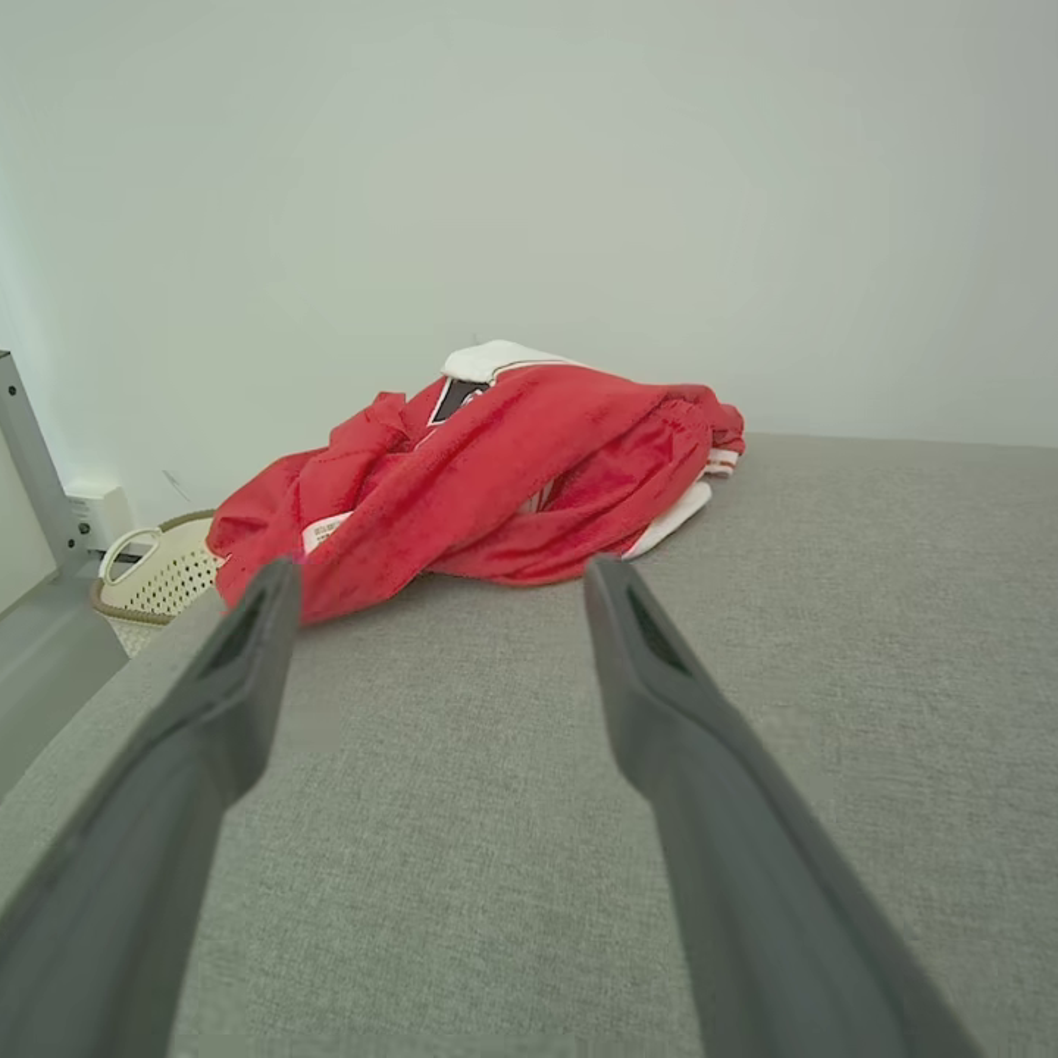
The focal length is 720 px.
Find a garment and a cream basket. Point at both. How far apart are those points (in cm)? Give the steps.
Garment: pixel (509, 475), depth ≈ 34.1 cm
Cream basket: pixel (169, 570), depth ≈ 89.8 cm
Offset in the image plane ≈ 37.3 cm
Depth offset = 89.8 − 34.1 = 55.7 cm
Total distance = √(offset in the image plane² + depth offset²) = √(37.3² + 55.7²) = 67.0 cm
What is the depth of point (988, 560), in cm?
32.2
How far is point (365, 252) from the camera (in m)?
0.720
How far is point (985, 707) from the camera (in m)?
0.253
